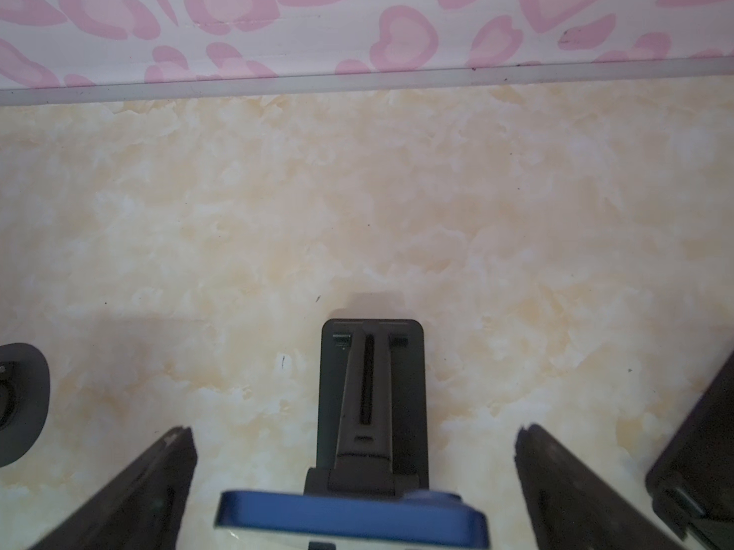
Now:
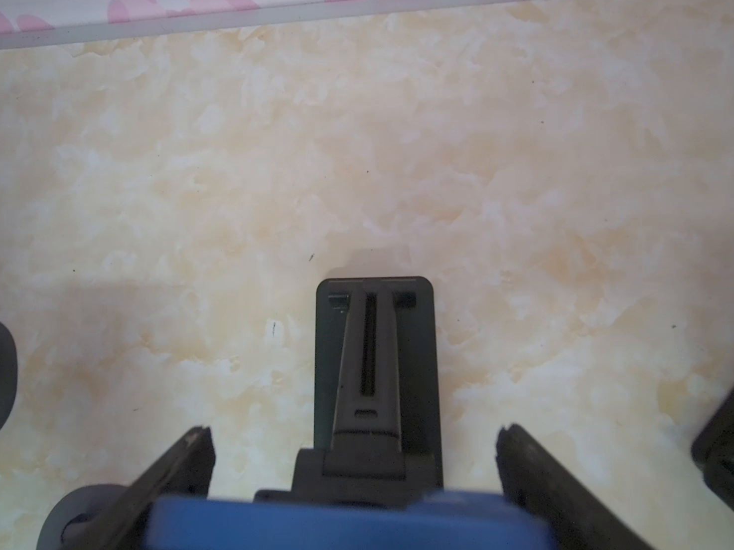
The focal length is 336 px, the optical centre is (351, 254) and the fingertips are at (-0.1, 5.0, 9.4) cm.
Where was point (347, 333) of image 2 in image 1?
[349, 369]
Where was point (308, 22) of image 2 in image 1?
[321, 94]
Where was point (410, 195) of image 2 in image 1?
[405, 247]
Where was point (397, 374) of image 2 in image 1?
[390, 405]
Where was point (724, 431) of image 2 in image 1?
[671, 464]
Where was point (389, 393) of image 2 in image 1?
[383, 422]
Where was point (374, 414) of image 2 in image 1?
[370, 440]
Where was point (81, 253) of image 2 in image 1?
[113, 288]
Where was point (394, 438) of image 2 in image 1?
[386, 461]
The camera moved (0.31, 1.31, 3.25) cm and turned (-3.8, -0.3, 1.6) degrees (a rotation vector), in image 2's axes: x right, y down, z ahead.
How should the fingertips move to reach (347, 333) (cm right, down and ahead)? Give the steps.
In image 1: (349, 369)
Lens distortion: small, but non-square pixels can throw off triangulation
Estimated depth ≈ 15.9 cm
Right of the camera ≈ -0.2 cm
Down from the camera ≈ 3.5 cm
Offset = (right, down, depth) - fingertips = (-0.2, 3.5, 15.9) - (-0.1, 5.0, 9.4) = (-0.1, -1.5, 6.5) cm
If I closed now, would that point be between the fingertips? no
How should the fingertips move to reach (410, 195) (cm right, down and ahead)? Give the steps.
In image 1: (405, 247)
Lens distortion: small, but non-square pixels can throw off triangulation
Estimated depth ≈ 21.6 cm
Right of the camera ≈ 3.8 cm
Down from the camera ≈ -3.5 cm
Offset = (right, down, depth) - fingertips = (3.8, -3.5, 21.6) - (-0.1, 5.0, 9.4) = (3.9, -8.5, 12.2) cm
If I closed now, would that point be between the fingertips? no
